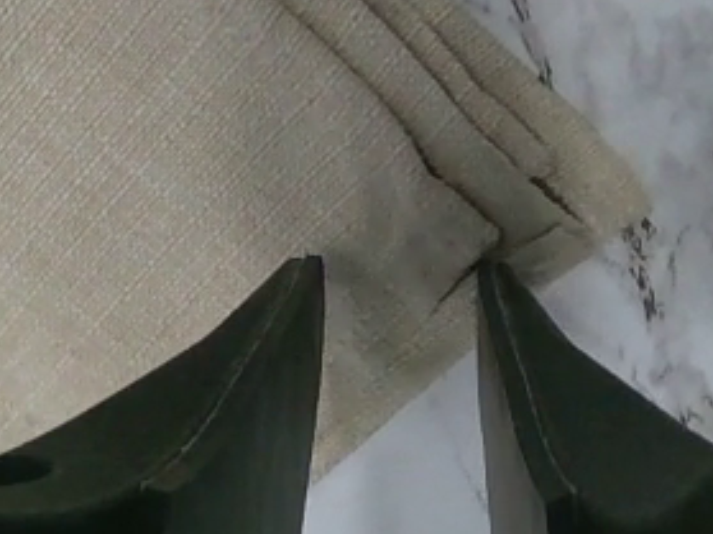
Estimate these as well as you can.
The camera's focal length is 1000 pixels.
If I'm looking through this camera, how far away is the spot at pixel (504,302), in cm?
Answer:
About 12 centimeters.
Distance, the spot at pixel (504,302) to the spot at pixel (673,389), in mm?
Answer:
About 57 millimeters.
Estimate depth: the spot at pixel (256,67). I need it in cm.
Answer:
15 centimeters or so.
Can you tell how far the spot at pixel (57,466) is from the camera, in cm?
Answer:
Looks like 8 centimeters.
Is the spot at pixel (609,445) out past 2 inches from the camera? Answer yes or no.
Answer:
Yes
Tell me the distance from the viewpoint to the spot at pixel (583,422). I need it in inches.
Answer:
Depth: 3 inches.
